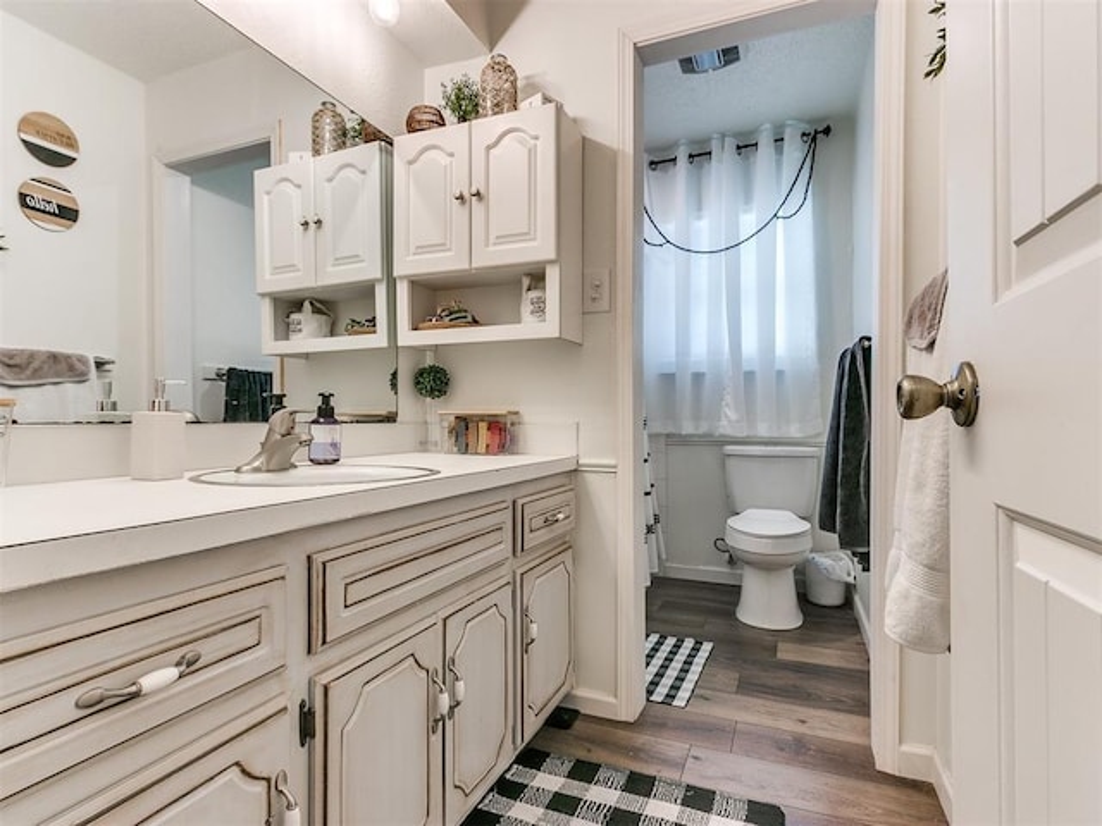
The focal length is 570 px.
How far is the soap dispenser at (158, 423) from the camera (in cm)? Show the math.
Endpoints: (160, 378), (156, 480)
True size ~ 19.0 cm
Size in pixels = sqrt((160 - 156)**2 + (480 - 378)**2) = 102 px
Depth = focal length * true size / size in pixels = 570 * 19.0 / 102 = 106.2 cm
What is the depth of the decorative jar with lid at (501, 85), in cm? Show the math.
Endpoints: (497, 52), (497, 115)
True size ~ 19.2 cm
Size in pixels = 115 - 52 = 63 px
Depth = focal length * true size / size in pixels = 570 * 19.2 / 63 = 173.7 cm
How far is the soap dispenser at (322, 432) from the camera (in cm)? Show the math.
Endpoints: (324, 391), (324, 464)
True size ~ 18.4 cm
Size in pixels = 464 - 391 = 73 px
Depth = focal length * true size / size in pixels = 570 * 18.4 / 73 = 143.7 cm
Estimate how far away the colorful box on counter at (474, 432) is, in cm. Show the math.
Endpoints: (440, 422), (520, 422)
True size ~ 26.3 cm
Size in pixels = 520 - 440 = 80 px
Depth = focal length * true size / size in pixels = 570 * 26.3 / 80 = 187.4 cm
